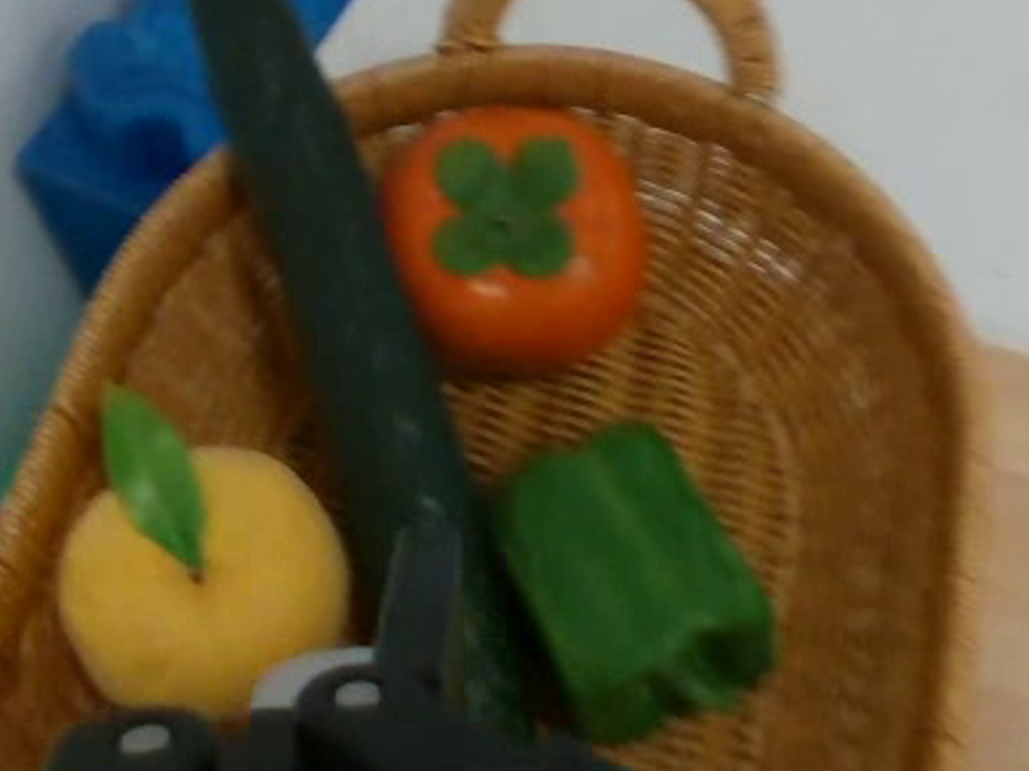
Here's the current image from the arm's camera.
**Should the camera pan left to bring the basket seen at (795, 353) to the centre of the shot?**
no

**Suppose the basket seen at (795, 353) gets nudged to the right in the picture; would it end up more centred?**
no

